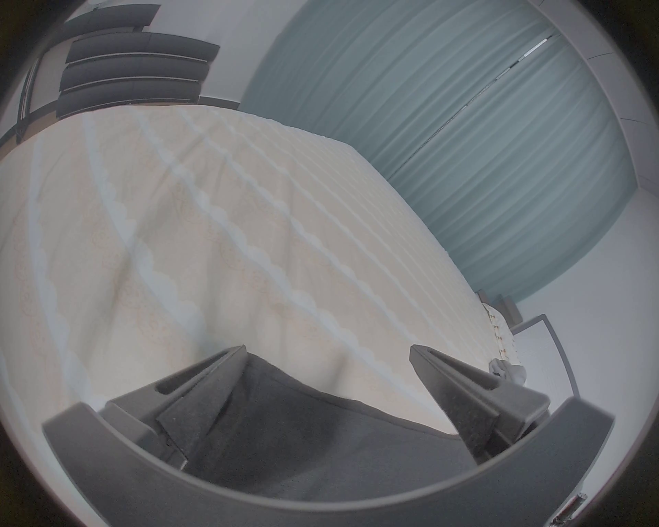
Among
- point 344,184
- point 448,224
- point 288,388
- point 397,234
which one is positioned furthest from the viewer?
point 448,224

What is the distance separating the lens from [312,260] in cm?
19.2

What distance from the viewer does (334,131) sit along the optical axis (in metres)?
1.26

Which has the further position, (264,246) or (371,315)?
(371,315)

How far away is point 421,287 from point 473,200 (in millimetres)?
1270

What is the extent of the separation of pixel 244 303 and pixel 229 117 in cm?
38.7

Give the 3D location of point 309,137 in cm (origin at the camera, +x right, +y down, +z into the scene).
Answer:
(-6.6, -42.4, 51.9)

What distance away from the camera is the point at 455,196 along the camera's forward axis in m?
1.12

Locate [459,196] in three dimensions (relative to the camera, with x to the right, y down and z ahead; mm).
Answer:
(986, -513, 1109)

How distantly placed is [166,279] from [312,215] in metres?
0.19

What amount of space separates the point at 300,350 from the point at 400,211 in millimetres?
689

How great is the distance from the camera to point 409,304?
0.924 feet

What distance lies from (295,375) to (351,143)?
155.7 cm

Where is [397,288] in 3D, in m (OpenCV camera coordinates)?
(0.112, 0.040, 0.282)

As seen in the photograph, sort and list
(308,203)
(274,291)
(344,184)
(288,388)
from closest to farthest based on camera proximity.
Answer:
(288,388), (274,291), (308,203), (344,184)

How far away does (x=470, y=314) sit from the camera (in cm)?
60.2

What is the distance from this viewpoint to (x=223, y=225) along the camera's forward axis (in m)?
0.14

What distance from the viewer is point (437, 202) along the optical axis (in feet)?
3.92

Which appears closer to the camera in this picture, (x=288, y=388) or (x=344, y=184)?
(x=288, y=388)

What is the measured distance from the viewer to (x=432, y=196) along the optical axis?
46.84 inches

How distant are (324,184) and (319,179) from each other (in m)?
0.01

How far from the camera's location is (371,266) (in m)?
0.27

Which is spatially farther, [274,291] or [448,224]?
[448,224]
